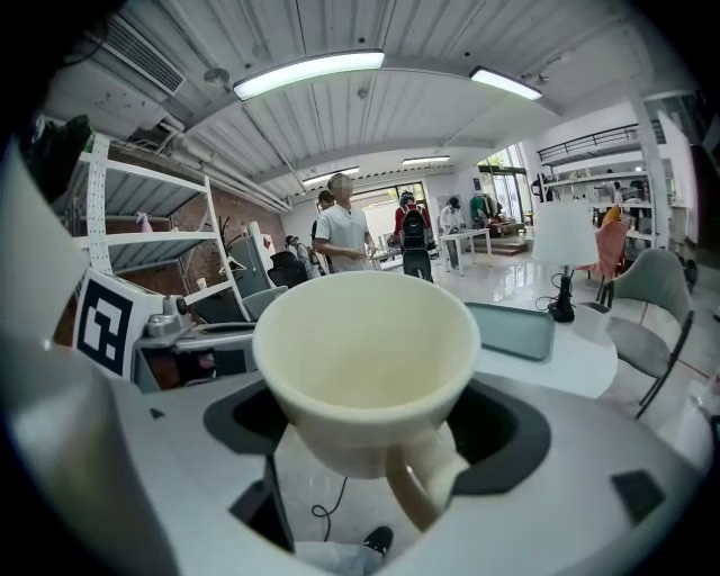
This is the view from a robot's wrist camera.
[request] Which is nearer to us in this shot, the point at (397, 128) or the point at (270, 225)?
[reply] The point at (397, 128)
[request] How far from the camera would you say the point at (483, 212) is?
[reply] 4.67 metres
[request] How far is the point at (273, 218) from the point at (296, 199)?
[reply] 0.85 metres
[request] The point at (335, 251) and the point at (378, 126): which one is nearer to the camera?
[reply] The point at (335, 251)
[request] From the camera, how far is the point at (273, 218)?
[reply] 4.08 metres
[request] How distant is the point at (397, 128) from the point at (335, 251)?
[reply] 2.96 metres
